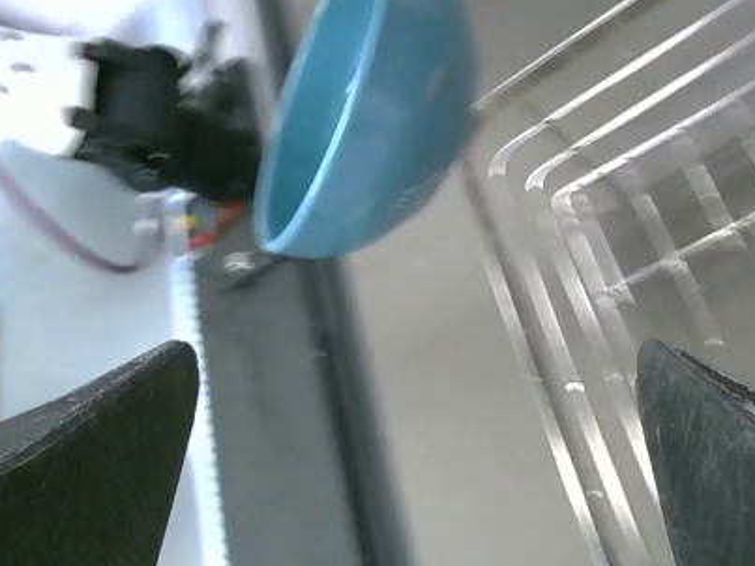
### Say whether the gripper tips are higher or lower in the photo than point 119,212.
The gripper tips are lower in the photo.

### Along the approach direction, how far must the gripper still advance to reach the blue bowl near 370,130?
Estimated 81 millimeters.

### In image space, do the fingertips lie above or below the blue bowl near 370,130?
In the picture, the fingertips are below the blue bowl near 370,130.

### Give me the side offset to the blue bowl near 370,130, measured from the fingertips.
Around 14 millimeters to the left.

